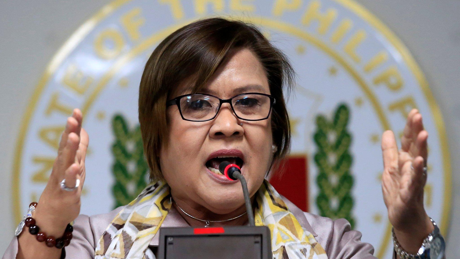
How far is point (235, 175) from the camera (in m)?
2.860
